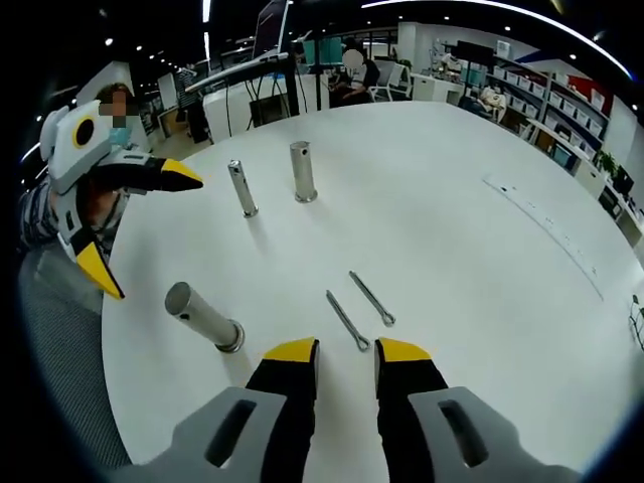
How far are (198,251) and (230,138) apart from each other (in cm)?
35.3

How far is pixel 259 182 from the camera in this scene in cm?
26.5

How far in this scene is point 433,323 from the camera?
0.451ft

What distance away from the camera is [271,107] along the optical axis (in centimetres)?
195.3

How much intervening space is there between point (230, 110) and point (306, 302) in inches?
75.64

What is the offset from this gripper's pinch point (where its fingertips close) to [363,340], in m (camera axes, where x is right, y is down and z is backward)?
(0.016, 0.002, -0.008)

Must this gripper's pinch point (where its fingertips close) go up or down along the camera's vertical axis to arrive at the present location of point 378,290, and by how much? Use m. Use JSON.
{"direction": "up", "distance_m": 0.028}

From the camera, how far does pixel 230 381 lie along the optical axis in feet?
0.371

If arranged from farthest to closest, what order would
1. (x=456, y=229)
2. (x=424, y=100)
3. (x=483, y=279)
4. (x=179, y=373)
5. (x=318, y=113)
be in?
(x=424, y=100), (x=318, y=113), (x=456, y=229), (x=483, y=279), (x=179, y=373)

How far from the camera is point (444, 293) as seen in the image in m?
0.152

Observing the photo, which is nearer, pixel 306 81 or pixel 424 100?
pixel 306 81

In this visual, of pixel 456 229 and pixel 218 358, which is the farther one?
pixel 456 229

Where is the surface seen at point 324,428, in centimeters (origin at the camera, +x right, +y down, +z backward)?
(-0.6, 11.2, -9.5)

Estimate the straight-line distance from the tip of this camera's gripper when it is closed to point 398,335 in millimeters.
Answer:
42

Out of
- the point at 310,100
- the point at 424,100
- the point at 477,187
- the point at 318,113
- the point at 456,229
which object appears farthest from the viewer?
the point at 424,100

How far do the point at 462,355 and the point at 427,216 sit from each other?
0.470 ft

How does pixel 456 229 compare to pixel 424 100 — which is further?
pixel 424 100

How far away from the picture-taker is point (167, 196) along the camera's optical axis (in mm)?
273

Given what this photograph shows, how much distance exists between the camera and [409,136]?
0.365 metres

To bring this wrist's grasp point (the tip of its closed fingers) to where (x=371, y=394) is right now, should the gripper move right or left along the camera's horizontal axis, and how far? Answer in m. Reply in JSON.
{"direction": "right", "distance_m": 0.019}

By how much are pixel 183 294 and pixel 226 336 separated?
48 mm

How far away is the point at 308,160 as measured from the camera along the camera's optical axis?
0.642 ft

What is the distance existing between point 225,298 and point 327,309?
0.085 meters

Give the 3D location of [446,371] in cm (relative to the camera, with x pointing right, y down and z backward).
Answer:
(7.7, 8.6, -11.3)

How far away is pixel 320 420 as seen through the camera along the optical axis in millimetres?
99

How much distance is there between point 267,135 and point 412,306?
16.55 inches

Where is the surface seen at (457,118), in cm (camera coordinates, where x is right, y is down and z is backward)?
(40.3, -42.1, -52.2)
